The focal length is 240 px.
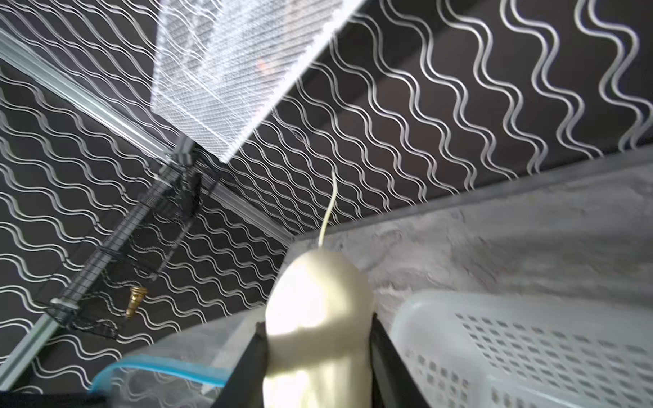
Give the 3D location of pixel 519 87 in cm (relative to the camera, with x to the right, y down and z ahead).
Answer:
(21.7, -12.4, 27.7)

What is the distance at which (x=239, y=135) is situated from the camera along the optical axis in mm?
274

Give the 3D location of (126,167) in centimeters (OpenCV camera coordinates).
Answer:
(-50.7, -8.6, 59.0)

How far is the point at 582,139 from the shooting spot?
29.6cm

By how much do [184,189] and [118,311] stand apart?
28.9 centimetres

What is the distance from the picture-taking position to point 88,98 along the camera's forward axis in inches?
21.71

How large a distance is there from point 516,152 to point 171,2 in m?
0.42

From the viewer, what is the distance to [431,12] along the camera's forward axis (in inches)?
9.90

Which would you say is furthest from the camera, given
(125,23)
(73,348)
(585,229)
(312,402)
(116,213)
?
(116,213)

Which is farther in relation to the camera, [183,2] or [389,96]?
[389,96]

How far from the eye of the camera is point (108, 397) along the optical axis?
15.8 cm

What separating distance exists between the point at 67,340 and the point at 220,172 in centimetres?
45.2

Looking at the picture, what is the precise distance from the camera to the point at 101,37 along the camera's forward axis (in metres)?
0.43

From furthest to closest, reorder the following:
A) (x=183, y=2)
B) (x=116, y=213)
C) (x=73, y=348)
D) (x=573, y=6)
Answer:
(x=116, y=213)
(x=73, y=348)
(x=573, y=6)
(x=183, y=2)

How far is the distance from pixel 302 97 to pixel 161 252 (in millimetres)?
514

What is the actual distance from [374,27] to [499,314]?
0.29m

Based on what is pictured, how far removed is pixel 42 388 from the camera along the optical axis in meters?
0.44

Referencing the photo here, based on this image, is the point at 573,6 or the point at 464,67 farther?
the point at 464,67

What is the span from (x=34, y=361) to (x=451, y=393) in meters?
0.70

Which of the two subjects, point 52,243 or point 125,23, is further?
point 52,243

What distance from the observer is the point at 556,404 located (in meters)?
0.21

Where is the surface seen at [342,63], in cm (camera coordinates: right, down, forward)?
(2.1, -18.0, 32.4)

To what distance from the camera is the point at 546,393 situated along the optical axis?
0.21 metres
